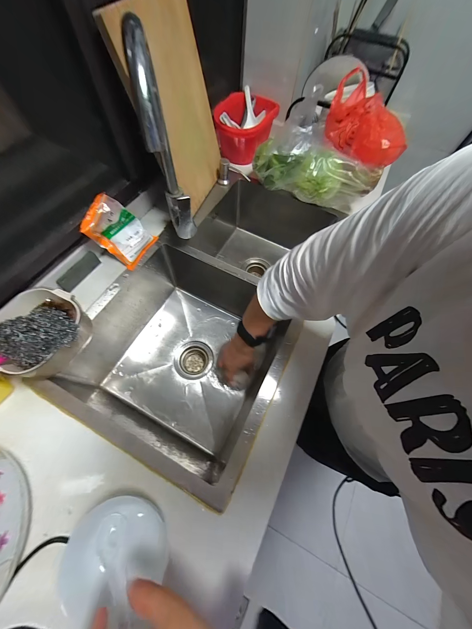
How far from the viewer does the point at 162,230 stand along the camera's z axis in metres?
0.606

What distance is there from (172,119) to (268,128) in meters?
0.333

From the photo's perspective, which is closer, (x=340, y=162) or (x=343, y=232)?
(x=343, y=232)

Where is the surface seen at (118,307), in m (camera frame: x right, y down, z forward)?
(-0.286, -0.016, 0.539)

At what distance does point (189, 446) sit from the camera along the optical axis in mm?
526

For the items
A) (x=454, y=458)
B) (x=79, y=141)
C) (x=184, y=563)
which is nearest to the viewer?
(x=454, y=458)

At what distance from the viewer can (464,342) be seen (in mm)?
177

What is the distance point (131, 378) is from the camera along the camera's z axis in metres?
0.617

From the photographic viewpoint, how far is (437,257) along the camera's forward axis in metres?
0.179

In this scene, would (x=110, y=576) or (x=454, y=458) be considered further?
(x=110, y=576)

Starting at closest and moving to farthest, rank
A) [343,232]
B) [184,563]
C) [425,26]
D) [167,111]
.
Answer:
[343,232] → [184,563] → [167,111] → [425,26]

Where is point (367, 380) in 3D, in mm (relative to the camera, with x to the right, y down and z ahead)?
(158, 79, 267)

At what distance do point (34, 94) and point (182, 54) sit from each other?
0.976ft

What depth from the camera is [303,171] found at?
58.9 centimetres

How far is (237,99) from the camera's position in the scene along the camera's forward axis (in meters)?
0.706

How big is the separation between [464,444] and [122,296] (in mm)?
598

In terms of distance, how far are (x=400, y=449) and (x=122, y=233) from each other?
62.1cm

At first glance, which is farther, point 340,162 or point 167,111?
point 340,162

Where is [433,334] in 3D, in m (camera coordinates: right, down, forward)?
(0.173, 0.017, 0.194)

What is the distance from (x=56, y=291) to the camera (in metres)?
0.426

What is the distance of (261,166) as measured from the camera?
61.2 cm

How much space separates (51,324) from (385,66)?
1.283 meters

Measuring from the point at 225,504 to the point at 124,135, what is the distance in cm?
70.3
